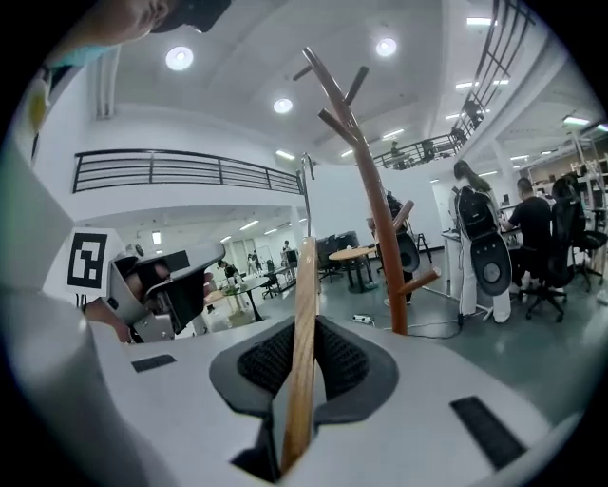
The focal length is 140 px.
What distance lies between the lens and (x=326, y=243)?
178.53 inches

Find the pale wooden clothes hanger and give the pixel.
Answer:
[302, 334]

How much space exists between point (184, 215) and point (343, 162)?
872.0cm

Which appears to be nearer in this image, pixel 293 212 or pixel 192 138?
pixel 192 138

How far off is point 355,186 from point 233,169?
148.74 inches

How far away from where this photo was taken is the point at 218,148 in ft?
10.94

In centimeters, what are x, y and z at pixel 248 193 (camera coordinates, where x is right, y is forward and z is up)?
(-160.5, 359.1, 139.3)

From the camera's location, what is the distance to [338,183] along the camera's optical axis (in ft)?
15.43

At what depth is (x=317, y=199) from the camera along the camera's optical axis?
521.5cm

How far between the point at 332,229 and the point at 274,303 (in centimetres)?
316.0

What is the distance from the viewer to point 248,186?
363.4 cm

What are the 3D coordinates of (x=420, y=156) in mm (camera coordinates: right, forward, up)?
(4797, 4639, 3797)

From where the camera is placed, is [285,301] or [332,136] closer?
[285,301]

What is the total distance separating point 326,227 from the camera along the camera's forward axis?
5.21m

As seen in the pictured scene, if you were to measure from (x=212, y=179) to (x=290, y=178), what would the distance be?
3.31 m

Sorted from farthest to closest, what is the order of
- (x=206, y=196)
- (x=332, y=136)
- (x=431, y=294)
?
(x=332, y=136) → (x=206, y=196) → (x=431, y=294)

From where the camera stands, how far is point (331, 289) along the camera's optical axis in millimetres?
3366

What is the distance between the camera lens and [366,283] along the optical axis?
291.7 centimetres
